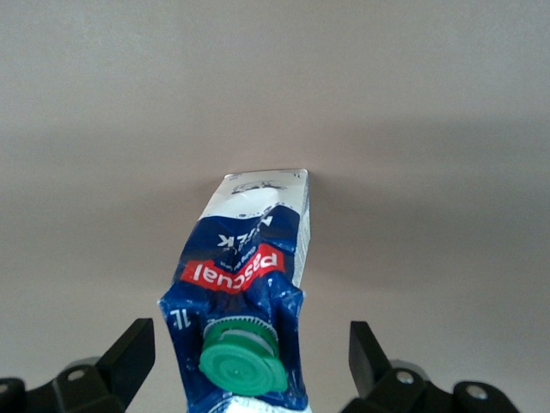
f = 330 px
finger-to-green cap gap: 41 mm
